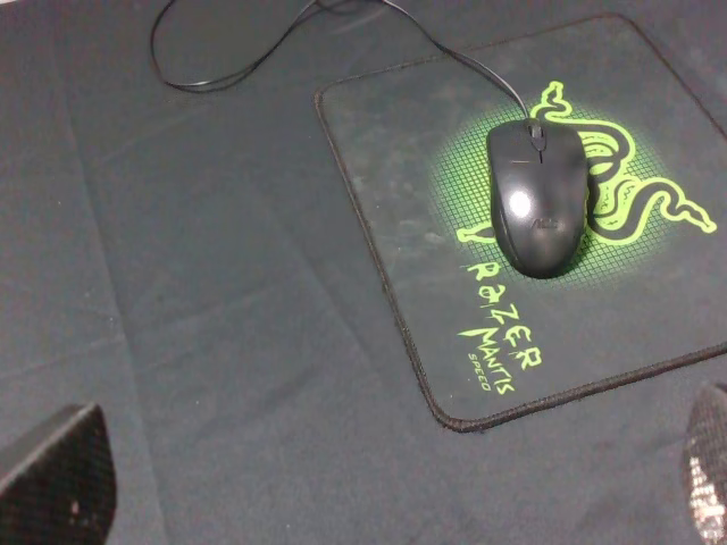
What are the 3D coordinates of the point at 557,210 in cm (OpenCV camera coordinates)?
(10.6, -3.7, 39.0)

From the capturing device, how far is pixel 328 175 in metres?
0.46

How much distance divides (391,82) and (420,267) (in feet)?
0.52

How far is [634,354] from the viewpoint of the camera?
1.231ft

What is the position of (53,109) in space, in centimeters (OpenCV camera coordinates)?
(-22.7, -12.0, 50.2)

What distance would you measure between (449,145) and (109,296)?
0.772 ft

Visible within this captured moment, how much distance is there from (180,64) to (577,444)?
38.7 centimetres

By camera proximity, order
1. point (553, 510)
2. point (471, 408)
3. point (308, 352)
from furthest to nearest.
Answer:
point (308, 352), point (471, 408), point (553, 510)

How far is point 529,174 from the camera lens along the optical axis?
1.311 feet

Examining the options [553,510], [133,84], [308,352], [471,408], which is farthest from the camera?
[133,84]

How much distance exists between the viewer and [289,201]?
0.45 m

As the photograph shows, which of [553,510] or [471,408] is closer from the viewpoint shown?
[553,510]

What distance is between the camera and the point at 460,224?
42.6cm

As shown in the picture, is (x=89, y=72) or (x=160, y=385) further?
(x=89, y=72)

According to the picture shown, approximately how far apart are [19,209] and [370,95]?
24.7 centimetres

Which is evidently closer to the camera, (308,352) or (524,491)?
(524,491)

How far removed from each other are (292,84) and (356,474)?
28.8cm

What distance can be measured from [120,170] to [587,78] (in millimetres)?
327

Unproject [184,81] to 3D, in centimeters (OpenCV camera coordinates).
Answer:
(-13.6, -14.3, 51.1)

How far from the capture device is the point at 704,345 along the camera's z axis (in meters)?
0.38

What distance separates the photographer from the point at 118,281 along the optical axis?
42.0cm

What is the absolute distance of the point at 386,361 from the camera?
0.38 metres

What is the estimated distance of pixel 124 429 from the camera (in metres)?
0.37
